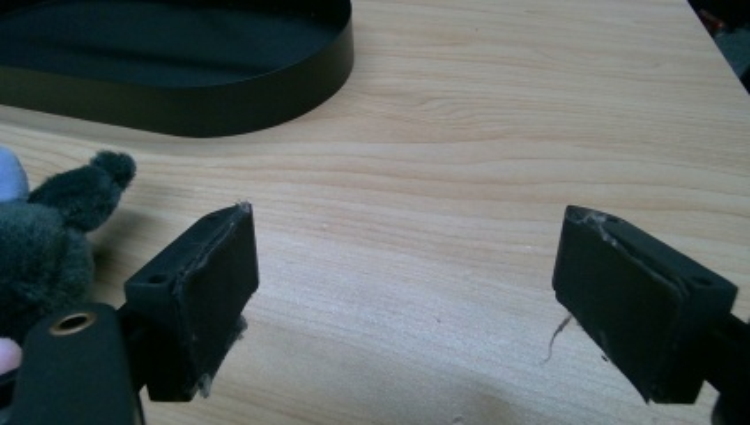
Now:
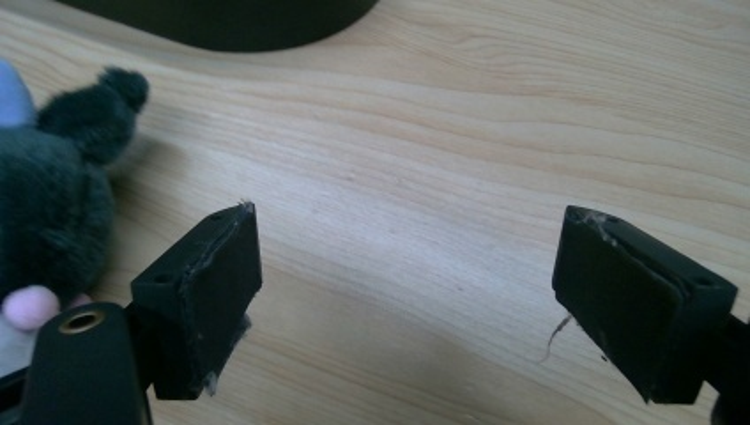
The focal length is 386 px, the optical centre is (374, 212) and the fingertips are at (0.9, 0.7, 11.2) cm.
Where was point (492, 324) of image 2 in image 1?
[475, 353]
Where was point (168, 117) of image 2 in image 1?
[155, 195]
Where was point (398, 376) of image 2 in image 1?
[380, 417]
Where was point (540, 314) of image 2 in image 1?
[524, 337]
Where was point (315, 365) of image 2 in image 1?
[289, 413]
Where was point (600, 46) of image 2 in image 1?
[550, 93]
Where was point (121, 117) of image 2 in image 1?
[105, 189]
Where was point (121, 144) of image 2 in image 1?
[104, 212]
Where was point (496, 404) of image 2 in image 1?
out of view
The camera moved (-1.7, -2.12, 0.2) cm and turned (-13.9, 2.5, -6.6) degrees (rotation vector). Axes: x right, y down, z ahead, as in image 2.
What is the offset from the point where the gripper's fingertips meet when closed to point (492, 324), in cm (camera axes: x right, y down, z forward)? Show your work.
In image 1: (475, 353)
Lens distortion: small
With the camera's turn undone = (475, 353) rotated by (13.9, -2.5, 6.6) degrees = (441, 262)
Shift in y = 262 - 324 = -62 px
Pixels from centre = 262 - 212 = 50 px
Depth = (focal length * move down - pixels from centre * move ahead) / shift = (386 * (-2.12) - 50 * 0.2) / (-62) = (-818.32 - 10) / (-62) = -828.32 / (-62) = 13.4 cm
Right of the camera = (x - centre x) * depth / focal length = (492 - 374) * 13.4 / 386 = 4.1 cm
Down from the camera = (y - centre y) * depth / focal length = (324 - 212) * 13.4 / 386 = 3.9 cm
From the fingertips = (right, down, depth) - fingertips = (4.1, 3.9, 13.4) - (0.9, 0.7, 11.2) = (3.2, 3.2, 2.2) cm
Between the fingers? no
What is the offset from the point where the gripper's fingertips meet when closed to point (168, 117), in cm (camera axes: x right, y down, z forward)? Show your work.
In image 1: (155, 195)
Lens distortion: small
With the camera's turn undone = (155, 195) rotated by (13.9, -2.5, 6.6) degrees = (130, 68)
Shift in y = 68 - 117 = -49 px
Pixels from centre = 68 - 212 = -144 px
Depth = (focal length * move down - pixels from centre * move ahead) / shift = (386 * (-2.12) - (-144) * 0.2) / (-49) = (-818.32 - (-28.8)) / (-49) = -789.52 / (-49) = 16.1 cm
Right of the camera = (x - centre x) * depth / focal length = (168 - 374) * 16.1 / 386 = -8.6 cm
Down from the camera = (y - centre y) * depth / focal length = (117 - 212) * 16.1 / 386 = -4.0 cm
From the fingertips = (right, down, depth) - fingertips = (-8.6, -4.0, 16.1) - (0.9, 0.7, 11.2) = (-9.5, -4.7, 4.9) cm
Between the fingers? no
